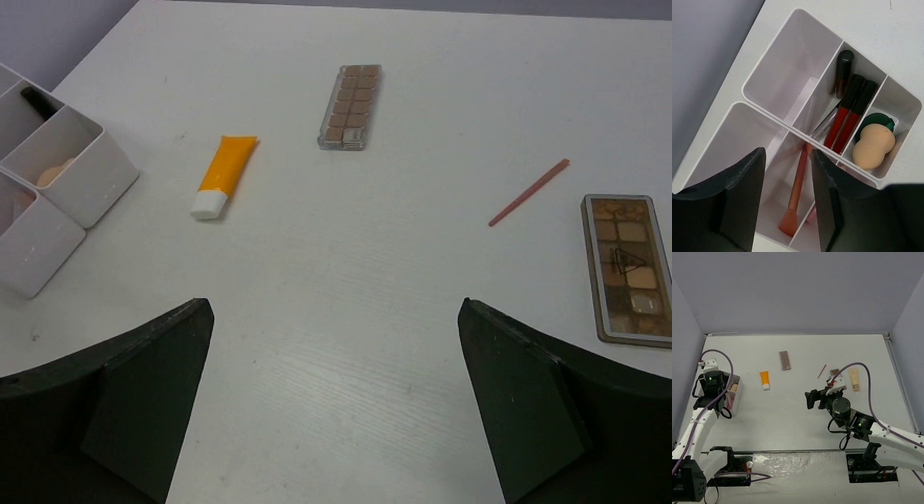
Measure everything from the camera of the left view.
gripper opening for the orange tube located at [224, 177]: 1.4 inches
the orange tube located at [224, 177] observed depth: 17.2 inches
